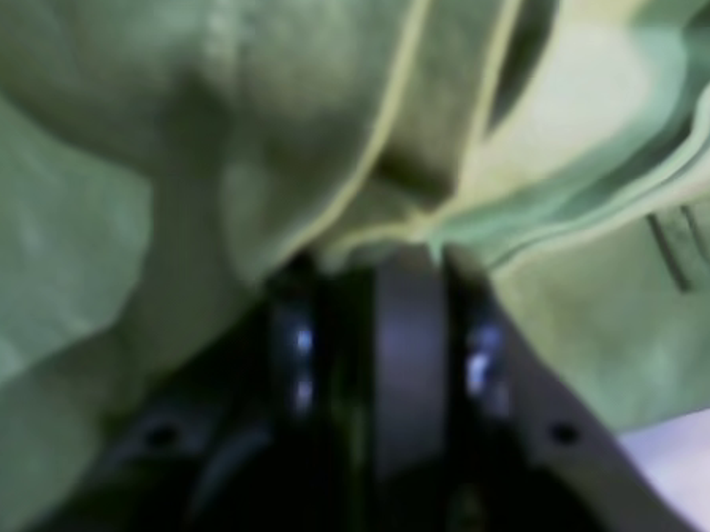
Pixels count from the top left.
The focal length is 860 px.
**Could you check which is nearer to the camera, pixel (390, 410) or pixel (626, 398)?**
pixel (390, 410)

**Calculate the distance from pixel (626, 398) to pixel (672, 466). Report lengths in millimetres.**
around 28 mm

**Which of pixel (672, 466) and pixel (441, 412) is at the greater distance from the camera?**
pixel (672, 466)

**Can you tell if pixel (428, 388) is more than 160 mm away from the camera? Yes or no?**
no

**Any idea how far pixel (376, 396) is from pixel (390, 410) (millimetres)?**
around 2 mm

